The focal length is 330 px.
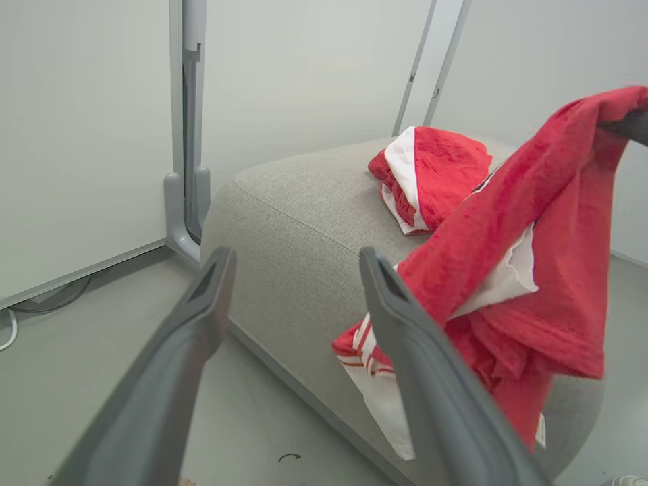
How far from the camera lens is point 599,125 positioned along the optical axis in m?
0.184

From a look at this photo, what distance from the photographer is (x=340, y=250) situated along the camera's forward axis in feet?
1.296

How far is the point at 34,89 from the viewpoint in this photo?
17.52 inches

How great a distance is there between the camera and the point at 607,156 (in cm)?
19.7

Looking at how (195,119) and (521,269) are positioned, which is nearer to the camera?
(521,269)

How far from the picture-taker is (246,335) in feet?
1.856

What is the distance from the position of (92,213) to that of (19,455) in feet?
1.299

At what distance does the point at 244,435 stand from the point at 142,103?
0.604 meters

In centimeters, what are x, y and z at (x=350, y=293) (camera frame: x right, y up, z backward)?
(3.0, -5.7, -37.9)

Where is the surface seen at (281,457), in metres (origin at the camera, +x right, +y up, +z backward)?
(-0.063, -0.322, -0.495)

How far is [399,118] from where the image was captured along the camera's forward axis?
1.526 metres

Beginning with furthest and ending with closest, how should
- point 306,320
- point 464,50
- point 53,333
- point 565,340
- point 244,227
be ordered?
point 464,50 → point 53,333 → point 244,227 → point 306,320 → point 565,340

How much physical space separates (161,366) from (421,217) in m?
0.335

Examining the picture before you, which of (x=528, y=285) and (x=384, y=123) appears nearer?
(x=528, y=285)

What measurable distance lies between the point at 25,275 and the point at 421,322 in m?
0.730

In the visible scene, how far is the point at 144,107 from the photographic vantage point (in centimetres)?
59.3

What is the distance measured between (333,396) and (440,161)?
32.7 centimetres

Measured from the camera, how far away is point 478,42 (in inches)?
50.19

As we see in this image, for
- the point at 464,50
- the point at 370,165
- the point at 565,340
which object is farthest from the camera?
the point at 464,50

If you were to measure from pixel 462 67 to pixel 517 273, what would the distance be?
1.443 m

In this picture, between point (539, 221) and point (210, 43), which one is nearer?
point (539, 221)

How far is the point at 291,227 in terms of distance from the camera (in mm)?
430

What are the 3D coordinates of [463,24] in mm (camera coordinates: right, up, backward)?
(553, 867, -1283)
